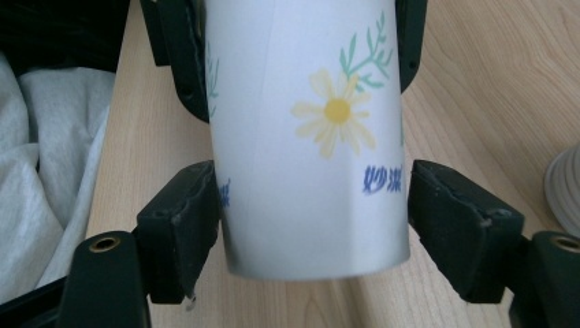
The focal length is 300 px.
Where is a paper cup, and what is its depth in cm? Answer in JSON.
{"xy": [308, 157], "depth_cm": 6.4}
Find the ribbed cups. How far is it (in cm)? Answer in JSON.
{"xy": [564, 196], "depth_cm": 15.0}
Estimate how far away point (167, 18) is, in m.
0.083
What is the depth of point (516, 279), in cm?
6.4
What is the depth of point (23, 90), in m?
0.240
